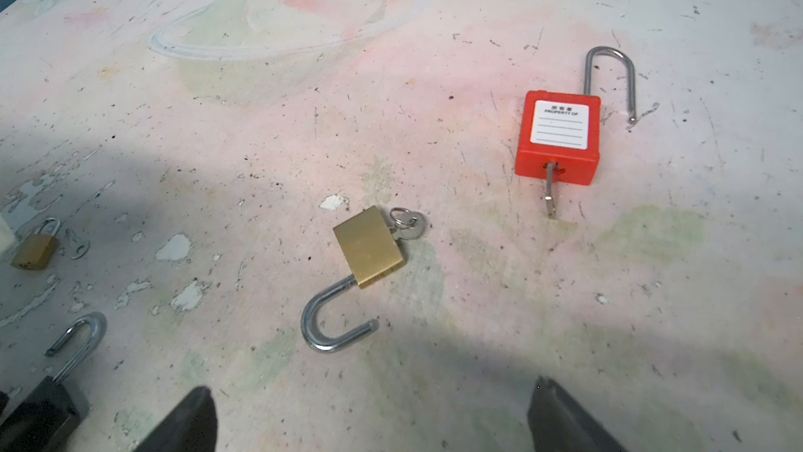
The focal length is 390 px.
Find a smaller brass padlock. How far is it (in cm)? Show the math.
Position in the image: (39, 247)
Endpoints: (25, 269), (56, 217)
Span in the image = sqrt((56 - 25)^2 + (269 - 217)^2) = 61 px
Real span ≈ 3.8 cm
Depth = focal length * real span / span in the image = 390 * 3.8 / 61 = 24.3 cm
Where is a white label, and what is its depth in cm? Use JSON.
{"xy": [561, 122], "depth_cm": 21.2}
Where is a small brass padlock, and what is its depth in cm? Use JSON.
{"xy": [367, 238], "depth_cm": 20.8}
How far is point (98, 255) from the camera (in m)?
0.251
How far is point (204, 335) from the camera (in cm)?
20.6
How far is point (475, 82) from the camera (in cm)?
27.1
